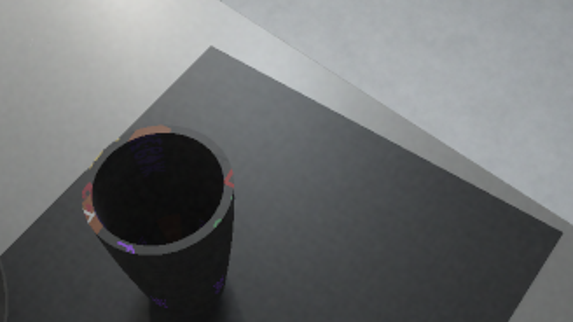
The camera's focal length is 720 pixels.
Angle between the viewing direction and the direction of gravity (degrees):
35
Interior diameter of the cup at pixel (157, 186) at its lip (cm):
6.2
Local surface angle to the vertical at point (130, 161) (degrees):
4
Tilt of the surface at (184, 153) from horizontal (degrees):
86
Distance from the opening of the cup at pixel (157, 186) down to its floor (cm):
9.4
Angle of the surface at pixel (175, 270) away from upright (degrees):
5
